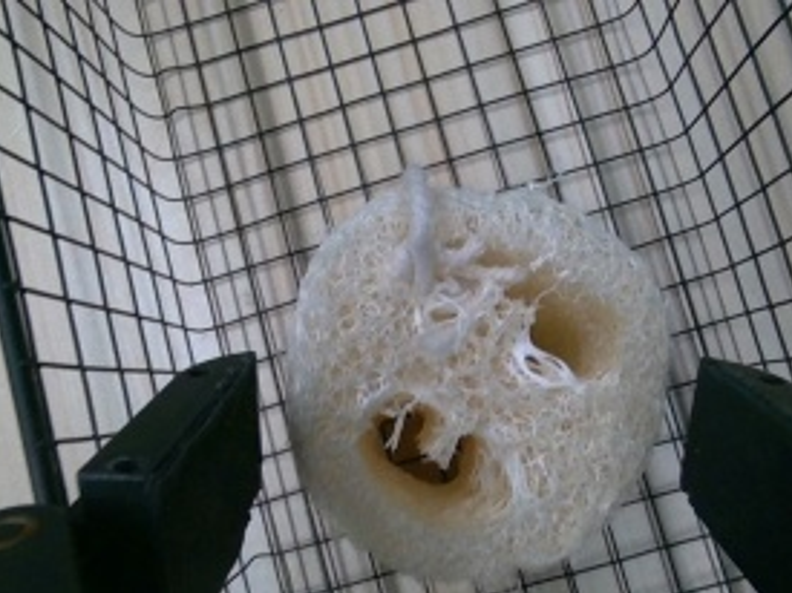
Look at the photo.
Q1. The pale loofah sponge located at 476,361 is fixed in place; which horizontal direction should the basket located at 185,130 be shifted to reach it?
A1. Right

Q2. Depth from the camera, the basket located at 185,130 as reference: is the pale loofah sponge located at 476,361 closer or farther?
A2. Closer

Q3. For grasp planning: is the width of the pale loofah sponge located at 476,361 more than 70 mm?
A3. No

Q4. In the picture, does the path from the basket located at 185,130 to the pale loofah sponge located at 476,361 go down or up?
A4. Down

